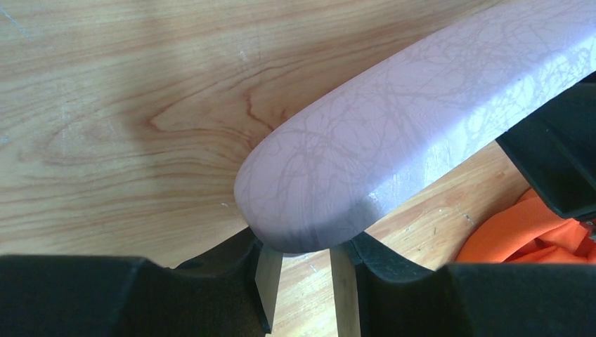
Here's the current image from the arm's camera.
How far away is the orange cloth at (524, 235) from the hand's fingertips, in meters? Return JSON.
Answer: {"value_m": 0.18}
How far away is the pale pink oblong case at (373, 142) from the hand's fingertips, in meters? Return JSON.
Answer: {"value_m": 0.07}
